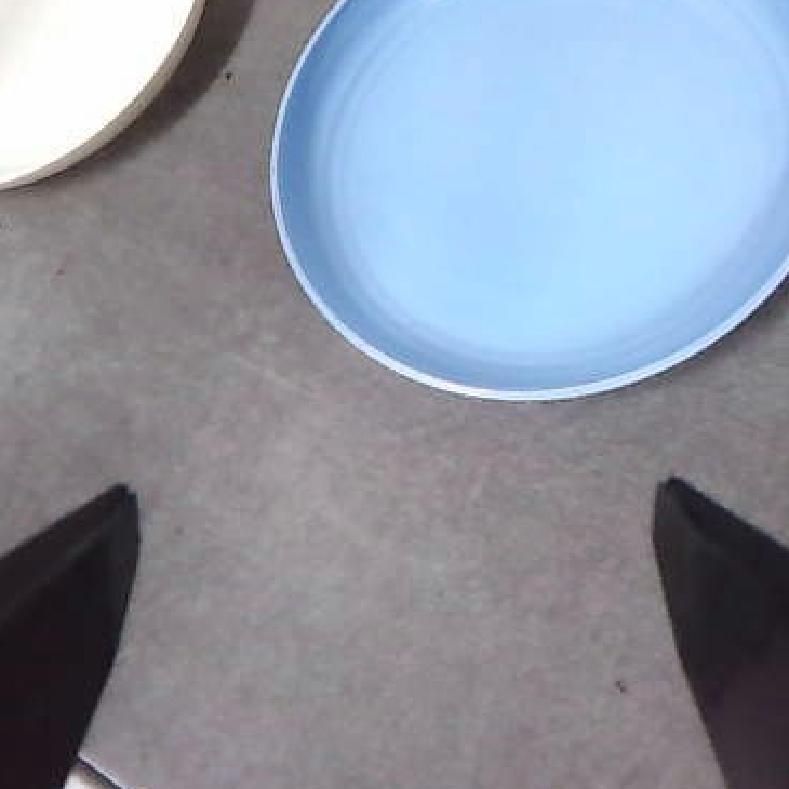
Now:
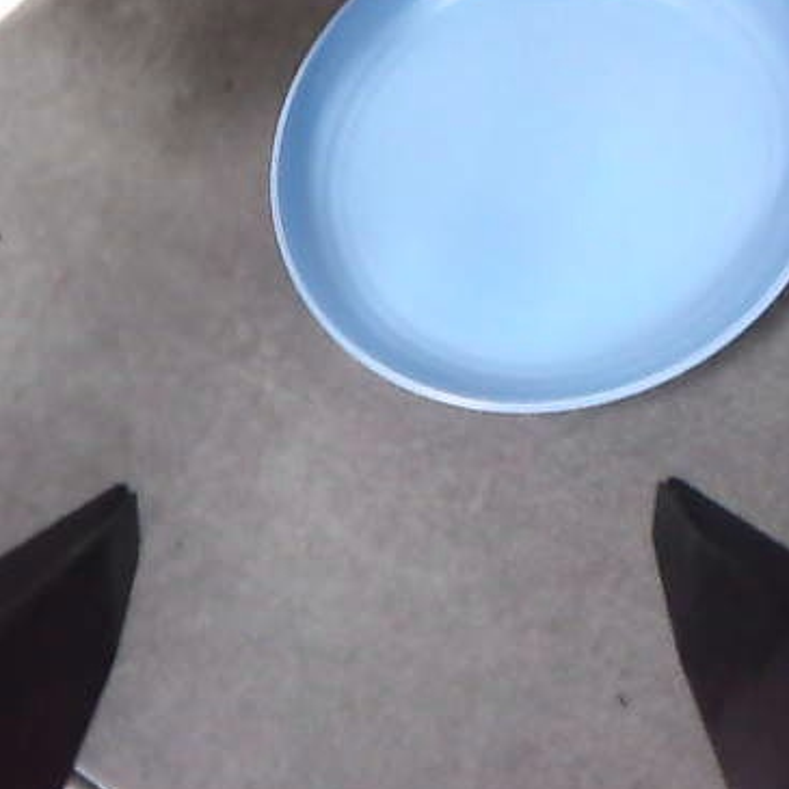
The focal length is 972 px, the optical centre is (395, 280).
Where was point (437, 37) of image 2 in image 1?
[439, 26]
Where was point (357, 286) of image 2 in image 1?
[358, 274]
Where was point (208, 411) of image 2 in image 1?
[208, 399]
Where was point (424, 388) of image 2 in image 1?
[424, 375]
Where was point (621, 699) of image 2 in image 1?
[619, 684]
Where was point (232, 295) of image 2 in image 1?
[232, 283]
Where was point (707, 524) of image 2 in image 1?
on the gripper
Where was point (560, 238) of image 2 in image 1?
[561, 227]
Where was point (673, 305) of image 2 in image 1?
[673, 294]
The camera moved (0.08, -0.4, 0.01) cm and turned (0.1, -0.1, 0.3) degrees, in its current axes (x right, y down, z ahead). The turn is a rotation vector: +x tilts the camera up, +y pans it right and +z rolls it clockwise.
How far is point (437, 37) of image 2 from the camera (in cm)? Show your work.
In image 1: (439, 26)
Lens distortion: small
With the camera's turn undone = (439, 26) rotated by (-0.1, 0.1, -0.3) degrees = (439, 28)
Parallax in y = 28 − 37 = -9 px, too small to triangulate
Estimated depth ≈ 38.9 cm
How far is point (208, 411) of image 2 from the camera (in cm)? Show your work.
In image 1: (208, 399)
Lens distortion: small
With the camera's turn undone = (208, 399) rotated by (-0.1, 0.1, -0.3) degrees = (210, 402)
Parallax in y = 402 − 411 = -9 px, too small to triangulate
Estimated depth ≈ 37.0 cm
